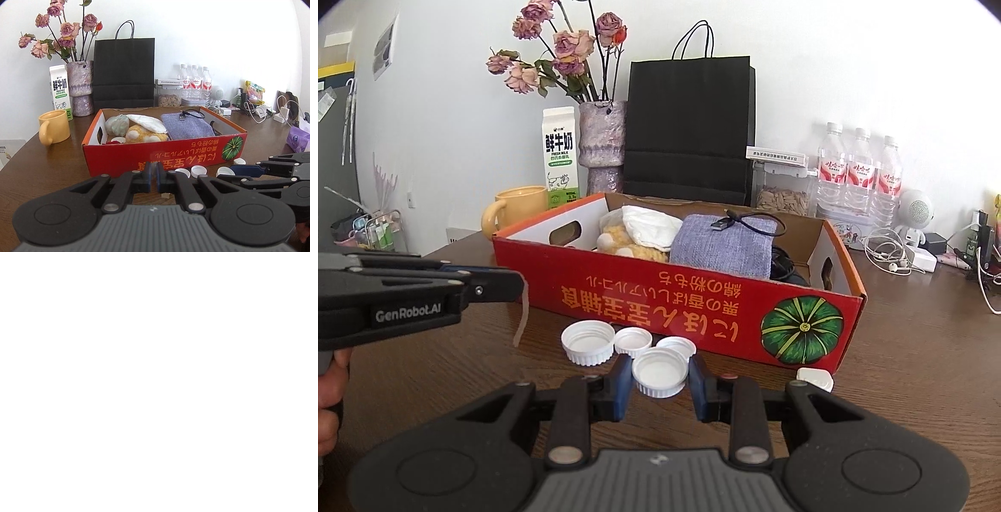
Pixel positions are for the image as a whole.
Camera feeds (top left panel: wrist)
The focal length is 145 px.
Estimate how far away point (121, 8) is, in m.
0.507
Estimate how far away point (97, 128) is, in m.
0.311
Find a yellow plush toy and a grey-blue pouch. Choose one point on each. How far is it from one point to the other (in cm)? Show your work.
Yellow plush toy: at (145, 135), depth ~ 29.8 cm
Grey-blue pouch: at (188, 126), depth ~ 30.9 cm
Gap across the image ~ 9.4 cm
Depth gap = 30.9 - 29.8 = 1.1 cm
Total distance = sqrt(gap across the image**2 + depth gap**2) = sqrt(9.4**2 + 1.1**2) = 9.5 cm
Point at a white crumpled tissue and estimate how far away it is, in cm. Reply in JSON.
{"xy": [149, 122], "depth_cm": 32.9}
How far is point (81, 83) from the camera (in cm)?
50.9
